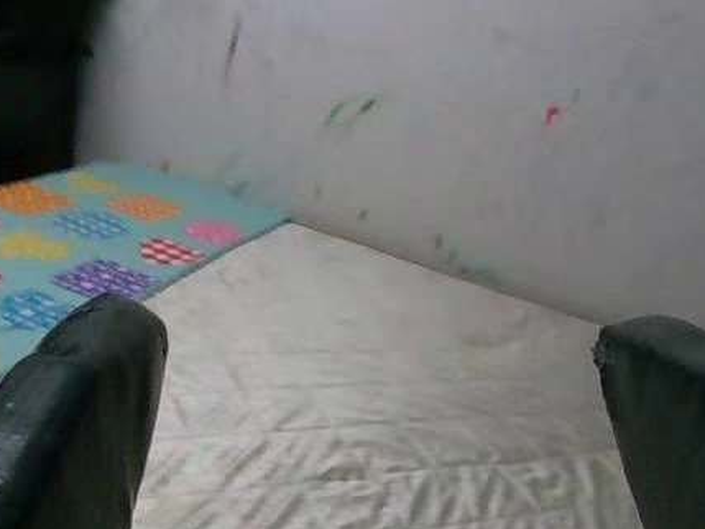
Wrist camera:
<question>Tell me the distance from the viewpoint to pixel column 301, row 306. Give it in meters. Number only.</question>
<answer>1.208</answer>
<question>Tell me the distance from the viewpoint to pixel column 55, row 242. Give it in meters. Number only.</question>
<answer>1.201</answer>
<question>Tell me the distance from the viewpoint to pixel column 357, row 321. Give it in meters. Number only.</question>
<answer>1.206</answer>
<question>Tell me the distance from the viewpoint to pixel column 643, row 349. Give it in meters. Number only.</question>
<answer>0.092</answer>
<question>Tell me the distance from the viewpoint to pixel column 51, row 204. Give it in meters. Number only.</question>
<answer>1.342</answer>
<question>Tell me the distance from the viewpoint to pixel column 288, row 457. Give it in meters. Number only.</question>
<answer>0.799</answer>
